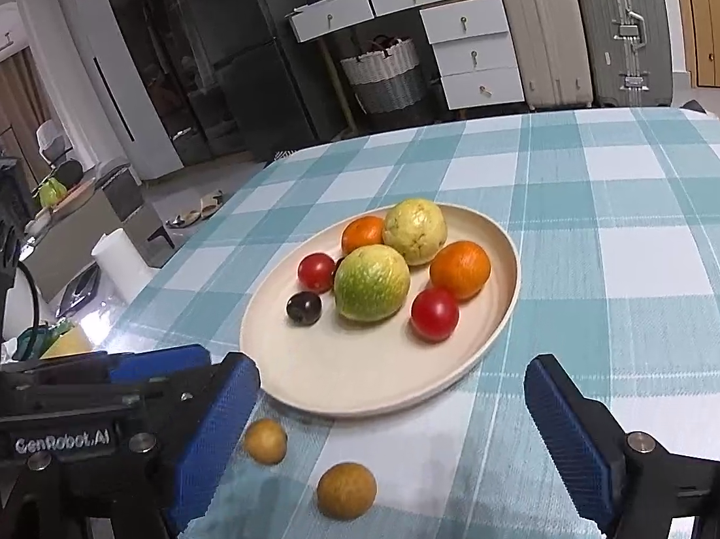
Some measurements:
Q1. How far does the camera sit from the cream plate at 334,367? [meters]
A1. 0.261 meters

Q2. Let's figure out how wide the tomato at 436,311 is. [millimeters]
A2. 31 millimeters

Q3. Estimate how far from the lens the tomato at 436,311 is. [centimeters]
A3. 24.2 centimeters

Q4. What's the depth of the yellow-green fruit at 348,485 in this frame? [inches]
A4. 6.6 inches

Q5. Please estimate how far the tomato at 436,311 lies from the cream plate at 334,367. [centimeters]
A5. 7.9 centimeters

